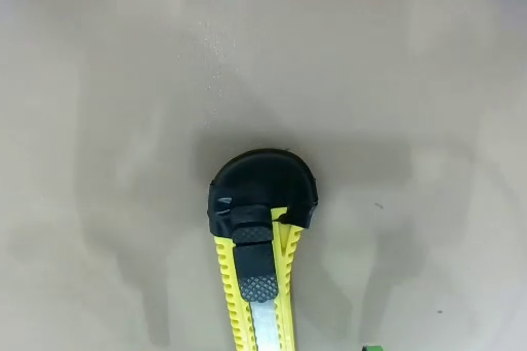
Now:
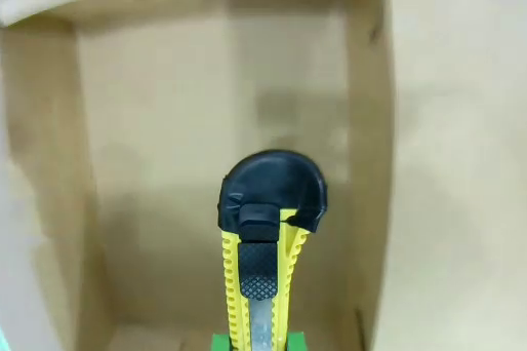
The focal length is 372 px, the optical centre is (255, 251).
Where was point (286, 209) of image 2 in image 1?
moved
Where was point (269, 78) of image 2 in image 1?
out of view
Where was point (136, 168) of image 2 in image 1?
out of view
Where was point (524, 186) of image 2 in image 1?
out of view
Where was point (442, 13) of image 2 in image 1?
out of view
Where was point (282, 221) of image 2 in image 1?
moved
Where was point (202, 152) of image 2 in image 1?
out of view
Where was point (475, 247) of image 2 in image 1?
out of view
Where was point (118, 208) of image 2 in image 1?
out of view
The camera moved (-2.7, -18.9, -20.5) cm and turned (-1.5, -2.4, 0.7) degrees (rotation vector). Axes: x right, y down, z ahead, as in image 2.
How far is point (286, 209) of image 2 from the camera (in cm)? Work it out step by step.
In image 1: it moved, so can't triangulate
Depth ≈ 11.5 cm
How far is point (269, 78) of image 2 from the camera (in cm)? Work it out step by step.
In image 1: out of view, so can't triangulate
Depth ≈ 21.5 cm
